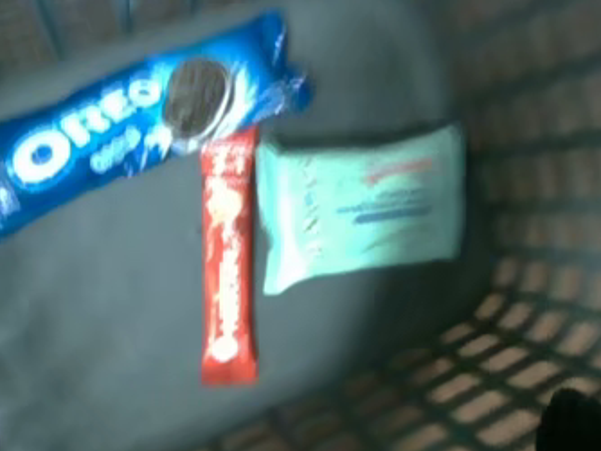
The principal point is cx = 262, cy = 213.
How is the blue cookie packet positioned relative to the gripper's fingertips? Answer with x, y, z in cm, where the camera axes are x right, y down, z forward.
(-3.0, -10.1, 22.2)
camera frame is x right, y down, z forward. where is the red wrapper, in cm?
(-1.9, -3.3, 33.6)
